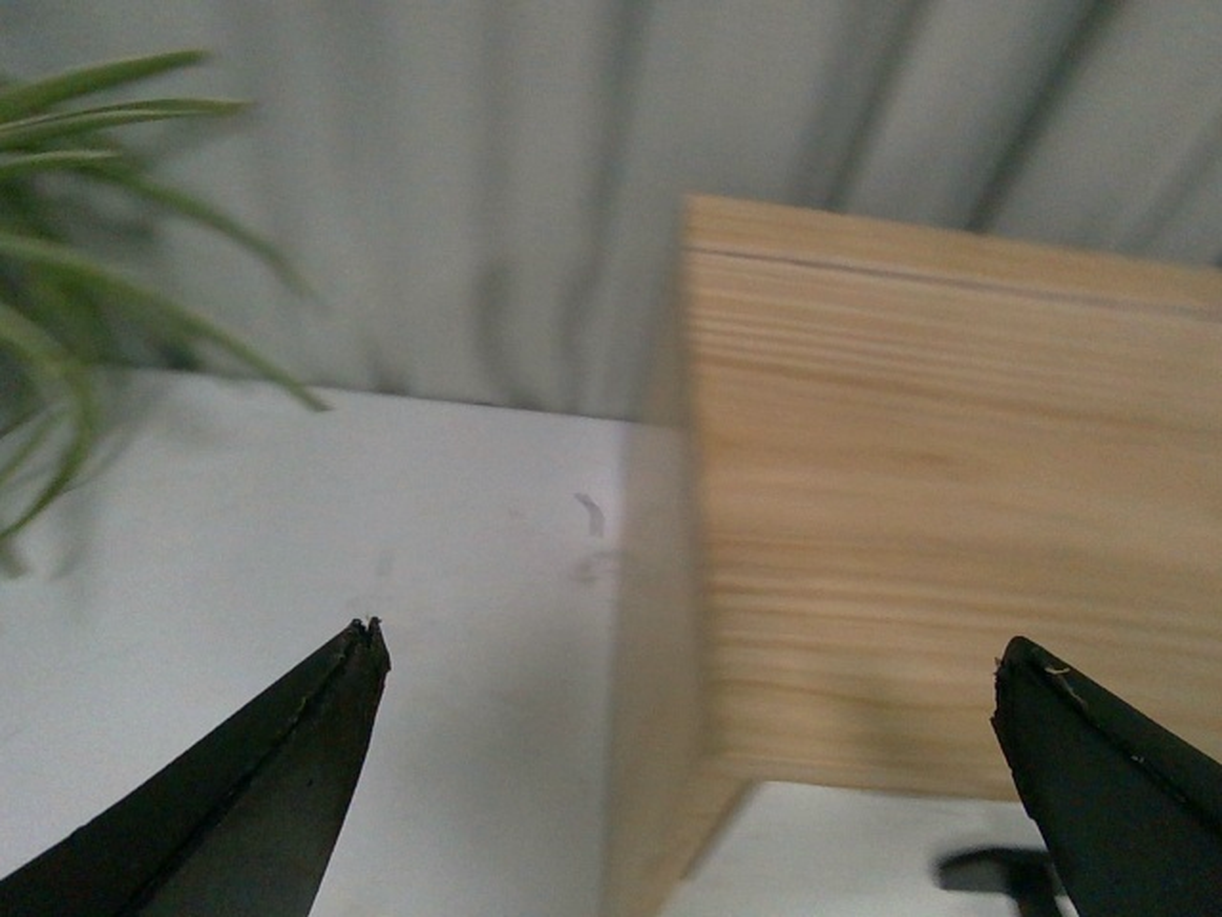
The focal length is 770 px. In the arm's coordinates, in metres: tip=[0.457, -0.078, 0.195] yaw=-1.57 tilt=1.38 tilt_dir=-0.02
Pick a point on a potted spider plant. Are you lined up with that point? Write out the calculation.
Potted spider plant: at (83, 153)
Going straight down, the gripper lands at: (609, 833)
Offset right in the image ≈ -0.260 m
Offset up in the image ≈ 0.318 m
Image right, in the arm's axes = (cos(yaw), sin(yaw)) = (cos(-1.57), sin(-1.57)) = (0.001, -1.000)
Image up, in the arm's axes = (-sin(yaw), cos(yaw)) = (1.000, 0.001)
Move = offset right × image right + offset up × image up = -0.260 × (0.001, -1.000) + 0.318 × (1.000, 0.001) = (0.318, 0.260) m
Target = tip + move = (0.457, -0.078) + (0.318, 0.260) = (0.775, 0.182) m
Length of the move = √(0.318² + 0.260²) = 0.411 m
Lined up (within 0.02 m)? 0.411 ≥ 0.02, so no
